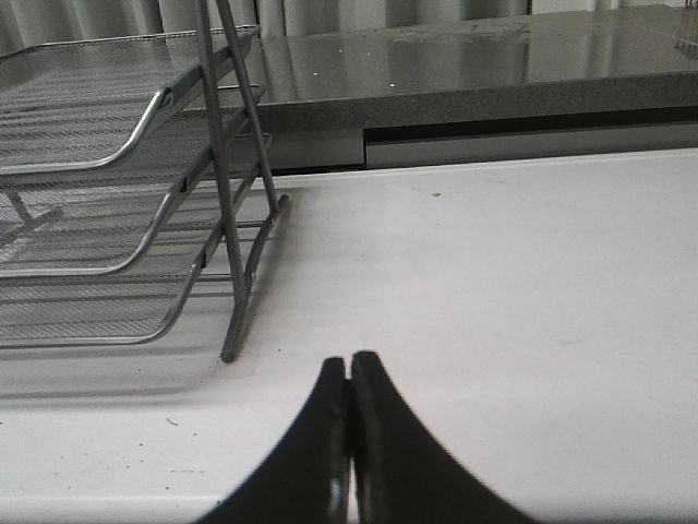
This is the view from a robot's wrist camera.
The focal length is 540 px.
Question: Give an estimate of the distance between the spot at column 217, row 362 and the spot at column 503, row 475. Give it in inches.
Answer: Somewhere around 8.2 inches.

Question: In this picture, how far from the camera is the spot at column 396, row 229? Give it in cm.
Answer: Looks like 54.6 centimetres.

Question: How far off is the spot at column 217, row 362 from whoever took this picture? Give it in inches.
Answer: Close to 15.5 inches.

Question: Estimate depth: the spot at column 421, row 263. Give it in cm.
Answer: It's roughly 48.7 centimetres from the lens.

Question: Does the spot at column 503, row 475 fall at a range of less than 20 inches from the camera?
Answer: yes

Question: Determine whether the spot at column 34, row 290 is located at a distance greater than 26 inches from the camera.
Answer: no

